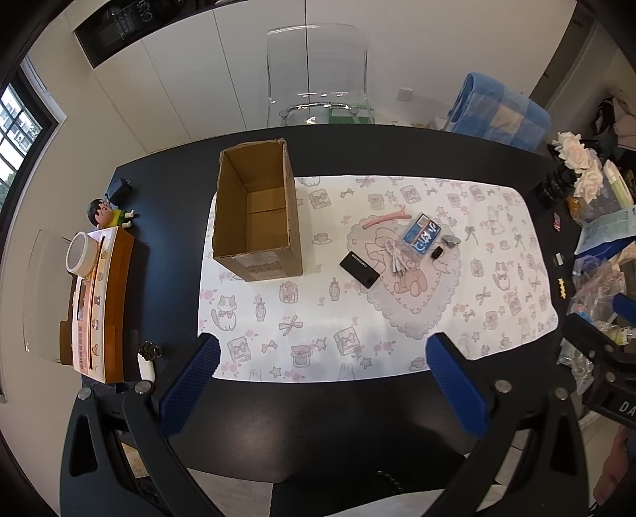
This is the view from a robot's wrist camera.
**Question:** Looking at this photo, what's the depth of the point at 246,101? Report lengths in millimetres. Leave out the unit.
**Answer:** 1140

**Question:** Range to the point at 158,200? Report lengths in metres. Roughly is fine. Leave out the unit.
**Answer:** 0.48

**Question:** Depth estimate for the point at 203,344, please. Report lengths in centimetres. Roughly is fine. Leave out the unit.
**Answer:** 10

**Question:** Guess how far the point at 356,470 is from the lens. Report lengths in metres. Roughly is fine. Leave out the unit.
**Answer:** 0.31

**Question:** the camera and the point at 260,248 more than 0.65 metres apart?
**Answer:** no

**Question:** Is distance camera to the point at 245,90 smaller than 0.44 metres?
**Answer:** no

